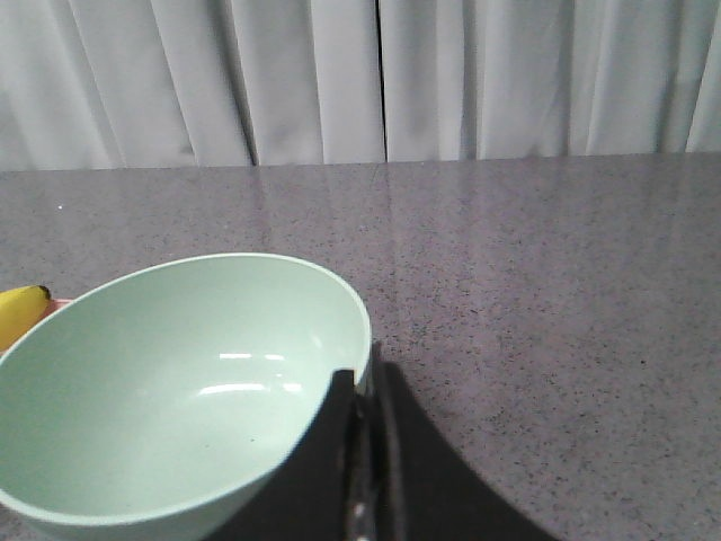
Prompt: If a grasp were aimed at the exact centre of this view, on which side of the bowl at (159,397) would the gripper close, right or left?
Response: Right.

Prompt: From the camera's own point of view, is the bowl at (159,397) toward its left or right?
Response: Left.

